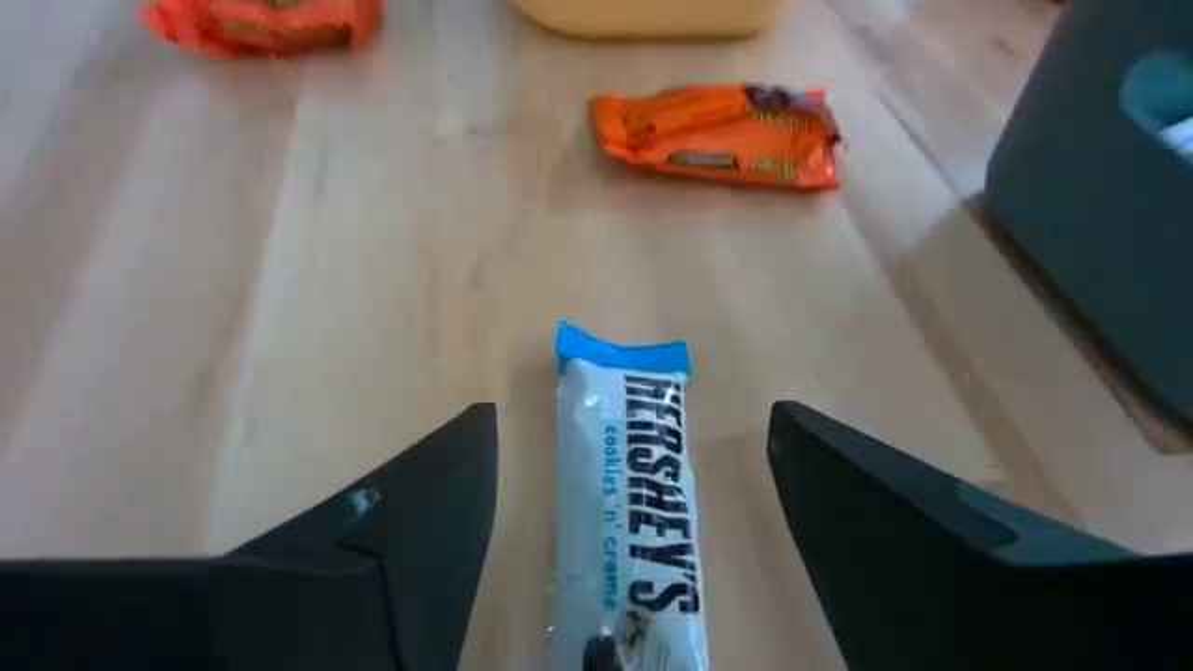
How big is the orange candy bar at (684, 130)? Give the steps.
Actual size ≈ 7.9 cm
Edge pixels: (593, 125), (837, 141)
Size in pixels = √((837 - 593)² + (141 - 125)²) = 245 px
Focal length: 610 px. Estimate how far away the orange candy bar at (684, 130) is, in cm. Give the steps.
Distance = focal length · actual size / size in pixels = 610 · 7.9 / 245 = 19.7 cm
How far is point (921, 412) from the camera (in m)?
0.152
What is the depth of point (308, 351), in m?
0.148
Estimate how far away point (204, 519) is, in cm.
12.1
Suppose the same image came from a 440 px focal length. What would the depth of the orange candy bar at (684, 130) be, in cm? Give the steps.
Distance = focal length · actual size / size in pixels = 440 · 7.9 / 245 = 14.2 cm
